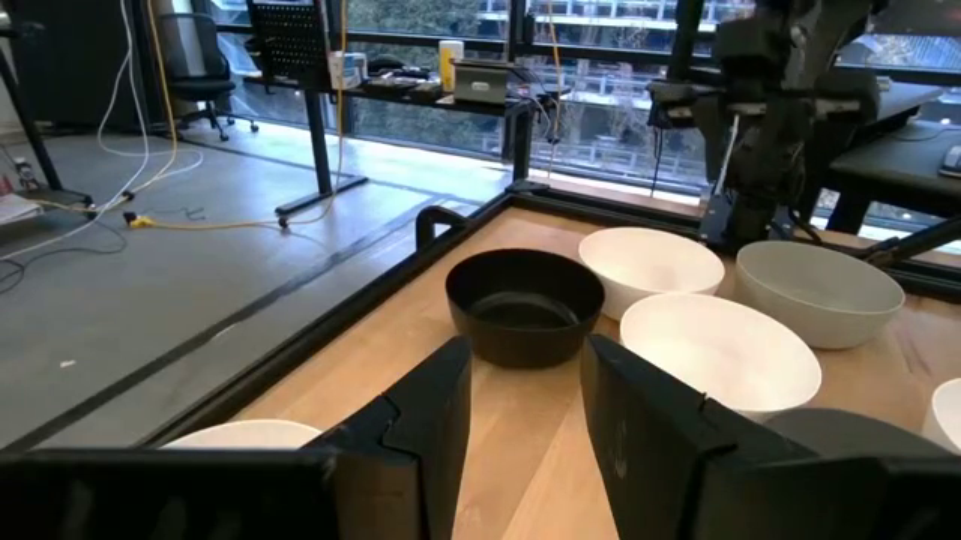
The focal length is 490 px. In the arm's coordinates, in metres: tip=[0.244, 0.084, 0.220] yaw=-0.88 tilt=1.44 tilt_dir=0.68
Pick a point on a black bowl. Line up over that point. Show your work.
Black bowl: at (524, 306)
Where the gripper would land: below the picture
Gap right in the picture ≈ 0.044 m
Gap up in the picture ≈ 0.381 m
Picture right, in the arm's axes = (cos(yaw), sin(yaw)) = (cos(-0.88), sin(-0.88)) = (0.637, -0.771)
Picture up, in the arm's axes = (-sin(yaw), cos(yaw)) = (0.771, 0.637)
Move = gap right × picture right + gap up × picture up = 0.044 × (0.637, -0.771) + 0.381 × (0.771, 0.637) = (0.322, 0.209) m
Target = tip + move = (0.244, 0.084) + (0.322, 0.209) = (0.566, 0.293) m
Distance to move = √(0.322² + 0.209²) = 0.384 m
Lined up before moving (within 0.02 m)? 0.384 ≥ 0.02, so no
